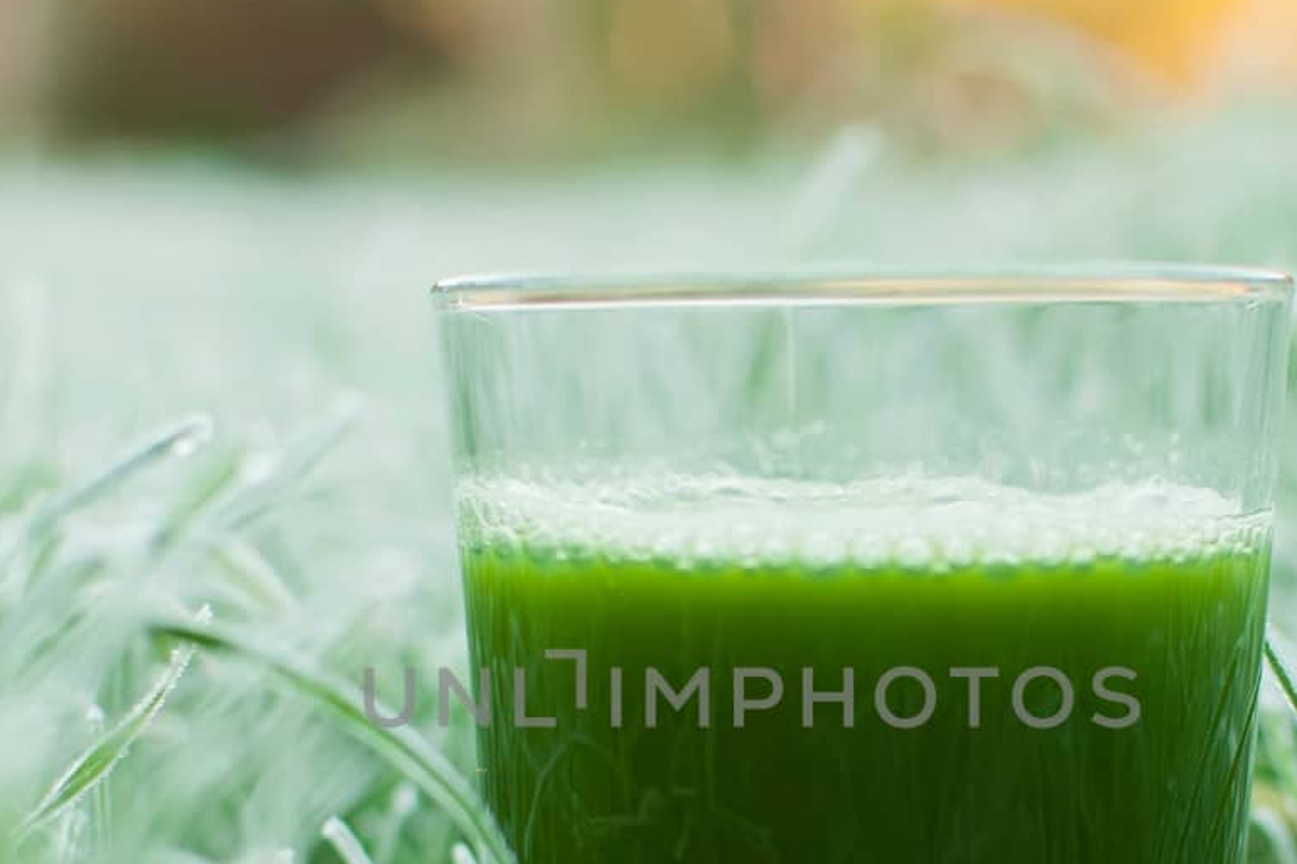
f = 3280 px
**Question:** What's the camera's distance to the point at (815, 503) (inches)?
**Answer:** 12.0

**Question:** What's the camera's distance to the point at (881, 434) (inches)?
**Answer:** 12.0

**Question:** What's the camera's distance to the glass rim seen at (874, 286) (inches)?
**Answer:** 11.6

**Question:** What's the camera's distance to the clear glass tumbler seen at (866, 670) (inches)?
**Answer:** 11.8

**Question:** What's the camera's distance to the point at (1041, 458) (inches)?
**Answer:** 12.1

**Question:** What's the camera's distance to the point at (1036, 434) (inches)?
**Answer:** 12.1

